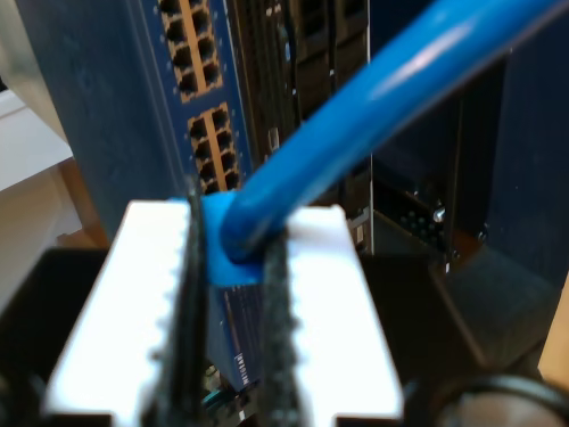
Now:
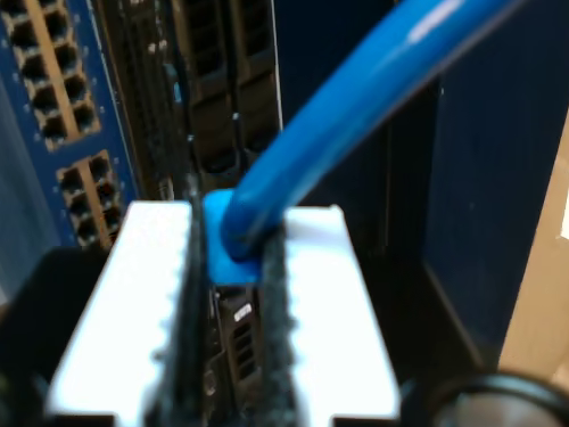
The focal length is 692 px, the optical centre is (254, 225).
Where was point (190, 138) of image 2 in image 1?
[294, 92]
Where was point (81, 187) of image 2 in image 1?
[205, 135]
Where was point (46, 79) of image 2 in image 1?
[184, 40]
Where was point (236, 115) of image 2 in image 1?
[332, 72]
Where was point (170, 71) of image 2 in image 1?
[282, 32]
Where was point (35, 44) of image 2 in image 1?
[178, 11]
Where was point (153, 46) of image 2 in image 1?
[269, 10]
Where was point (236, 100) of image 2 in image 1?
[333, 58]
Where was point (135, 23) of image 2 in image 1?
out of view
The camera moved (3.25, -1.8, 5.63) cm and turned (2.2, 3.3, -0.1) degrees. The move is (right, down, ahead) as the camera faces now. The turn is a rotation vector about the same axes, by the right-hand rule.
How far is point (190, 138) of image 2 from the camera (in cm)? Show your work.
Match in image 1: (294, 92)
Lens distortion: small
Corrected for the turn = (294, 92) rotated by (-2.2, -3.3, 0.1) degrees = (254, 120)
Shift in x = 254 − 190 = 64 px
Pixels from centre = 254 − 254 = 0 px
Depth = (focal length × move right − pixels from centre × move ahead) ÷ shift = (692 × 3.25 − 0 × 5.63) ÷ 64 = (2249 − 0) ÷ 64 = 2249 ÷ 64 = 35.1 cm
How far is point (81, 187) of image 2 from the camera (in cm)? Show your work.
Match in image 1: (205, 135)
Lens distortion: small
Corrected for the turn = (205, 135) rotated by (-2.2, -3.3, 0.1) degrees = (165, 161)
Shift in x = 165 − 81 = 84 px
Pixels from centre = 165 − 254 = -89 px
Depth = (focal length × move right − pixels from centre × move ahead) ÷ shift = (692 × 3.25 − (-89) × 5.63) ÷ 84 = (2249 − (-501.07)) ÷ 84 = 2750.07 ÷ 84 = 32.7 cm
